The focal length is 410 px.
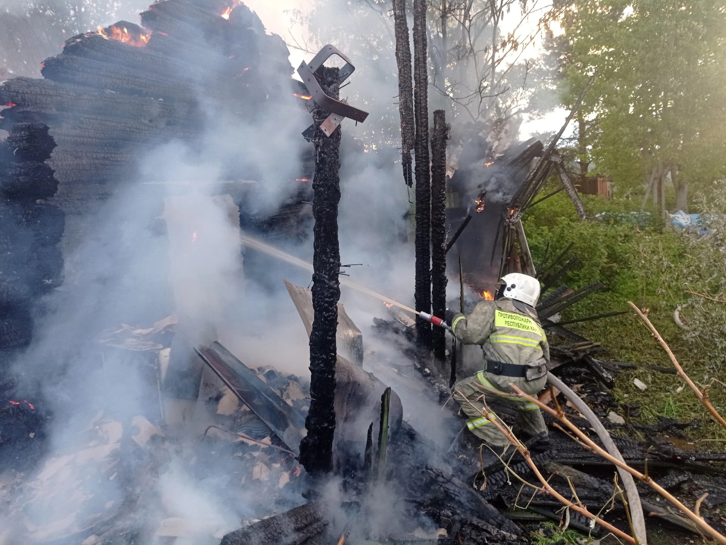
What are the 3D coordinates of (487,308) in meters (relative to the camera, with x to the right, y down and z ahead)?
(1.43, 0.41, 4.67)

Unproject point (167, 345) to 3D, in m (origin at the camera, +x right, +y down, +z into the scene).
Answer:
(-2.87, 1.07, 5.97)

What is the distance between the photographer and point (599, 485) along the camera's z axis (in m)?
4.21

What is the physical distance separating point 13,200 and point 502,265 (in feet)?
27.5

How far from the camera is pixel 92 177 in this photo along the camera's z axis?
6375mm

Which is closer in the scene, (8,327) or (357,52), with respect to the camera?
(8,327)

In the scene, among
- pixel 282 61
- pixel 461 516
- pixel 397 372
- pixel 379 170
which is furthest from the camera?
pixel 379 170

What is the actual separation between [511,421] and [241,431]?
347 centimetres

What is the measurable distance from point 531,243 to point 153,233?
33.4 feet

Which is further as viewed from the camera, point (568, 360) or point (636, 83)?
point (636, 83)

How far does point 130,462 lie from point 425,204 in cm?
507

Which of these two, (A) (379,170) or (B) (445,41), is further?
(B) (445,41)

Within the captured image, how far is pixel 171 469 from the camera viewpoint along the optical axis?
4.51 m

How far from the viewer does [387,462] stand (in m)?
4.42

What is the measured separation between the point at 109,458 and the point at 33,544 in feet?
3.50

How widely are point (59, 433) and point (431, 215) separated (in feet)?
19.1

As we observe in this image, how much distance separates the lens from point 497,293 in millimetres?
5205

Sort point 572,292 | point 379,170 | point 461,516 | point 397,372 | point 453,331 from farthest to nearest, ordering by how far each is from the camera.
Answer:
point 379,170
point 572,292
point 397,372
point 453,331
point 461,516

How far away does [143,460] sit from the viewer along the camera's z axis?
472 centimetres

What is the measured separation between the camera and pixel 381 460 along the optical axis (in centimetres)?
405

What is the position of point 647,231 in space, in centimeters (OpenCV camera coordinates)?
(889, -129, 1272)

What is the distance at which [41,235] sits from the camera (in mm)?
5774

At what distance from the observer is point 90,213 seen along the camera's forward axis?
6.33m
